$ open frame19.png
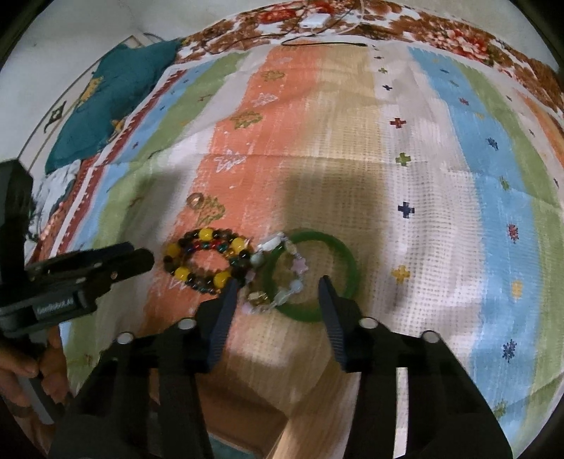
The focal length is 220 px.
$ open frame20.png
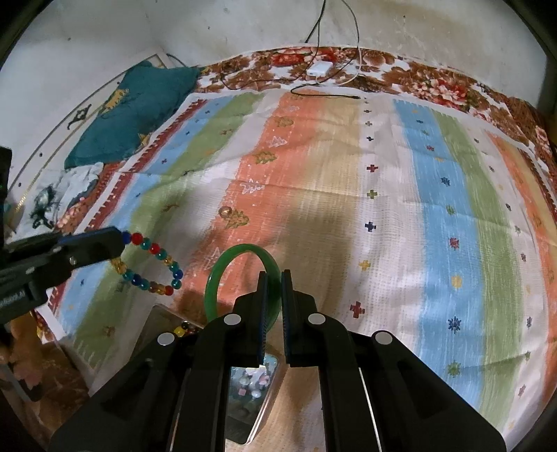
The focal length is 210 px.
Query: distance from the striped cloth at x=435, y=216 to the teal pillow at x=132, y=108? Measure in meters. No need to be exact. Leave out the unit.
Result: 0.91
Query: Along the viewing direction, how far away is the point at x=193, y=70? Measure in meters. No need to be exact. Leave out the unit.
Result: 0.72
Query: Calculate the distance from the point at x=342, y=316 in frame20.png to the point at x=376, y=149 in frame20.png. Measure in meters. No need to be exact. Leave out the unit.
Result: 0.31
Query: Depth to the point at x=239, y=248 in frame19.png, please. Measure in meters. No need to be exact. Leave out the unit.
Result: 0.19
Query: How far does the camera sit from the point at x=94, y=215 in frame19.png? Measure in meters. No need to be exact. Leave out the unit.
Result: 0.28
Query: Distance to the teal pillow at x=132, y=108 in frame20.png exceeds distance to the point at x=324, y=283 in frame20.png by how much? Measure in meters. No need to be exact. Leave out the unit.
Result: 0.30
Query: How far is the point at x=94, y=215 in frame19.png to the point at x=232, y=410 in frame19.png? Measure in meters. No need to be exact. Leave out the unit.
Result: 0.38
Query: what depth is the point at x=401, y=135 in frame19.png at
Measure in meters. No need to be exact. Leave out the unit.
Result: 0.20
